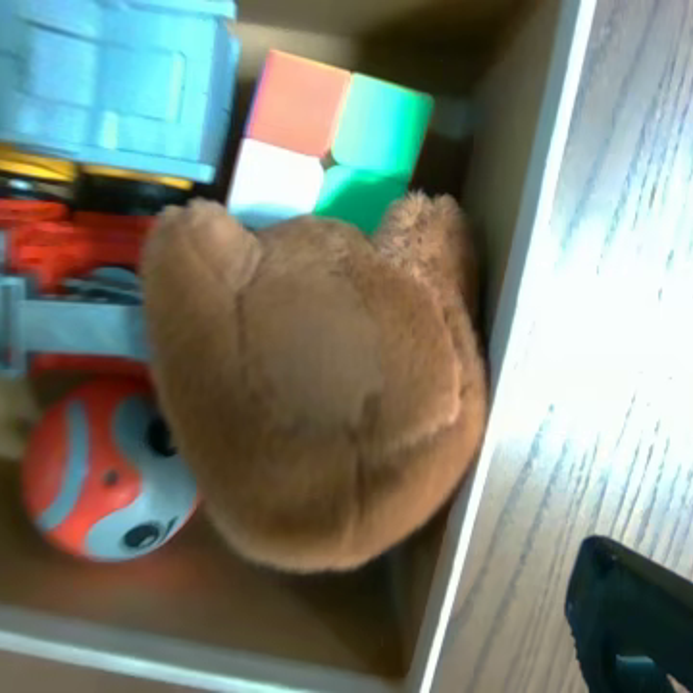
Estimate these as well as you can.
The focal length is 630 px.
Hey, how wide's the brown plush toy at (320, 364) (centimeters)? Approx. 7.4 cm
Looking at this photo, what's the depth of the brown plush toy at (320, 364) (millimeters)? Approx. 137 mm
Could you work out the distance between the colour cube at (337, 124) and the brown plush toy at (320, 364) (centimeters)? Approx. 7.6 cm
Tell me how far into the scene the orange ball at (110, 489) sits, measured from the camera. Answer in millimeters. Approx. 180 mm
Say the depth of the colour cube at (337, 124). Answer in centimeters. Approx. 17.4 cm
